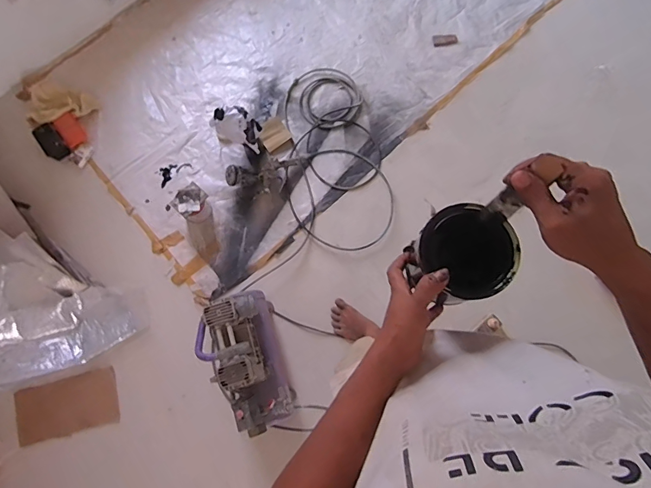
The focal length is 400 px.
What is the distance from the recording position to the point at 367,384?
0.43m

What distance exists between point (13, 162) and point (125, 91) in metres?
0.50

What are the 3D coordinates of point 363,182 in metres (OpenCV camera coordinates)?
(0.144, -0.235, 1.522)

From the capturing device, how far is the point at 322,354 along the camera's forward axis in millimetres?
1400

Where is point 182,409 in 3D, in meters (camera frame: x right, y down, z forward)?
(-0.511, 0.589, 1.422)

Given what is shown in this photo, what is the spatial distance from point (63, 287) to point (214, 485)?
0.87m

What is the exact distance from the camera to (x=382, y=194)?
150.5 centimetres

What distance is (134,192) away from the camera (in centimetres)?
154.5

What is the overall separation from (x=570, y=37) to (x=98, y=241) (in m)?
2.13

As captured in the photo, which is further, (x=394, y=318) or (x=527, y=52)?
(x=527, y=52)

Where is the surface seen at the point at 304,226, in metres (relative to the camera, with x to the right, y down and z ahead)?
(-0.078, -0.066, 1.498)

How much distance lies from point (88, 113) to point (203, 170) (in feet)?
1.67

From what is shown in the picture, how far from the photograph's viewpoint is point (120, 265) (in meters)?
1.50

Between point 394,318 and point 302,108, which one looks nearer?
point 394,318

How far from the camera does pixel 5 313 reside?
4.261 ft

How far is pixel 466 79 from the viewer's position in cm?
159.7

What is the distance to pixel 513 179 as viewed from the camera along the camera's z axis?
1.271 feet

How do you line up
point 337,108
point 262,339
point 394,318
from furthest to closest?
1. point 337,108
2. point 262,339
3. point 394,318

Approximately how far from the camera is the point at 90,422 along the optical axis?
1.41m

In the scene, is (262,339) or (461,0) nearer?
(262,339)

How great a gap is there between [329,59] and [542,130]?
90.9 cm

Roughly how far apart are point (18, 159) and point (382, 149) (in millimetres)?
1408

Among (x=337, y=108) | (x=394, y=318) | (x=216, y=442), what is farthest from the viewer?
(x=337, y=108)
